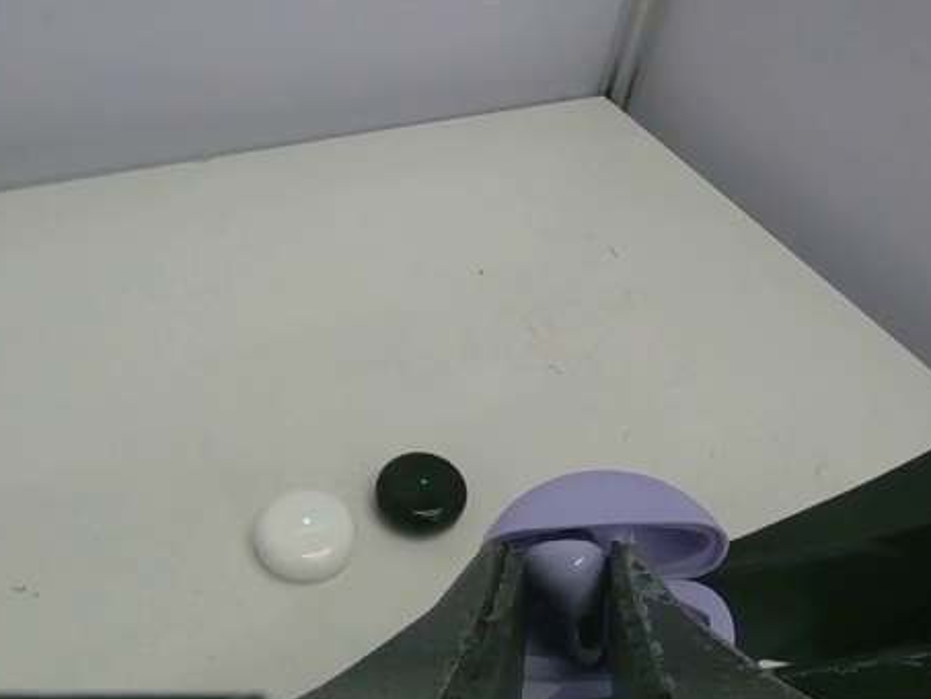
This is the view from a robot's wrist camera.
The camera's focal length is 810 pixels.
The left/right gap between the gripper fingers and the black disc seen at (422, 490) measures 0.078 m to the left.
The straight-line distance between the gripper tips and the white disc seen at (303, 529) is 0.278 m.
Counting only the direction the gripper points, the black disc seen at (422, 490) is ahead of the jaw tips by 0.180 m.
